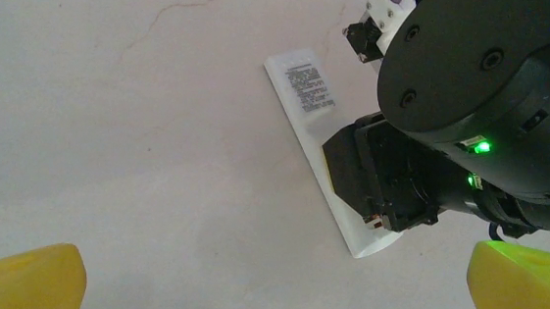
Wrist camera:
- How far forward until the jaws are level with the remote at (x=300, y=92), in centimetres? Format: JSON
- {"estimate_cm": 23.5}
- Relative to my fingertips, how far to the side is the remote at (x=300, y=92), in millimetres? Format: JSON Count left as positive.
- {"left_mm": -23}
